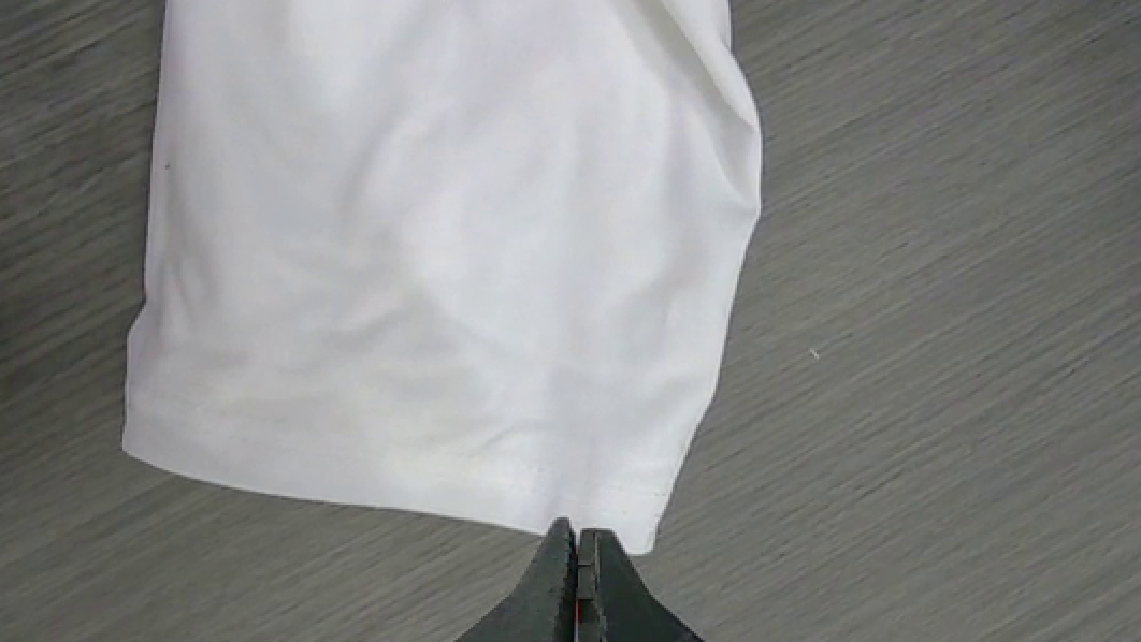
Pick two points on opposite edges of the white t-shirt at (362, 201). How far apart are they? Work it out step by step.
Physical size ≈ 15.4 cm
Edges: (153, 179), (745, 243)
Size in pixels = √((745 - 153)² + (243 - 179)²) = 595 px
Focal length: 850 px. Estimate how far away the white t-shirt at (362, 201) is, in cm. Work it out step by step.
Depth = focal length × physical size / size in pixels = 850 × 15.4 / 595 = 22.0 cm
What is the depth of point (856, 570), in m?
0.295
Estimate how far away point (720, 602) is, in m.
0.287
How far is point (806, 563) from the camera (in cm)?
29.0
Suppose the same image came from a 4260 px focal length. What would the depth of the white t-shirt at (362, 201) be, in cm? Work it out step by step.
Depth = focal length × physical size / size in pixels = 4260 × 15.4 / 595 = 110.3 cm
